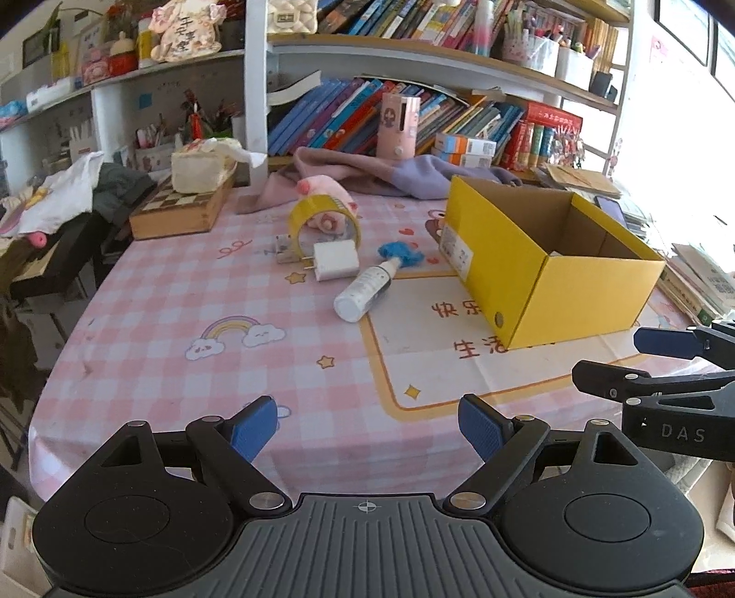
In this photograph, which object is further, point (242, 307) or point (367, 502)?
point (242, 307)

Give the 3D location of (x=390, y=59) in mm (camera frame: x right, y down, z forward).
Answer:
(57, -681, 720)

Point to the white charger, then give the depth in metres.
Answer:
(334, 261), 0.400 metres

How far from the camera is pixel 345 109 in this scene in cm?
67.0

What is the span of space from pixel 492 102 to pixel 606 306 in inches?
25.40

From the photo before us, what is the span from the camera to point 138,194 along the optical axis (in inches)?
22.09

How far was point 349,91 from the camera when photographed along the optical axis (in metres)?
0.65

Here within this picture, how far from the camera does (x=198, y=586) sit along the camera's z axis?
35mm

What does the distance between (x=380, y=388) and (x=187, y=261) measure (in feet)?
1.08

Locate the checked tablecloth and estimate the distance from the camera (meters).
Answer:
(152, 295), 0.370 meters

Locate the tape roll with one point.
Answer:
(322,216)

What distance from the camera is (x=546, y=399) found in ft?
0.97

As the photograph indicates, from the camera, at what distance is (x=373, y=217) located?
569 mm

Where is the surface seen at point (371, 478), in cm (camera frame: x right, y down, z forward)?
(0.2, 14.4, 28.5)

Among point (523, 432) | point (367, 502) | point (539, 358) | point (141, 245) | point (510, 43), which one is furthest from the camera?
point (510, 43)

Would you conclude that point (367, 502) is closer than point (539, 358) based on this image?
Yes

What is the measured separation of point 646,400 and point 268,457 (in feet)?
0.82

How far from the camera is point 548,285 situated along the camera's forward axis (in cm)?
29.0

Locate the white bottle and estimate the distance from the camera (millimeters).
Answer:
(365, 288), 358 millimeters

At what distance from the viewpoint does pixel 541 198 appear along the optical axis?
465 mm

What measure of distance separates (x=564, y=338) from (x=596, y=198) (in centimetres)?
46.7
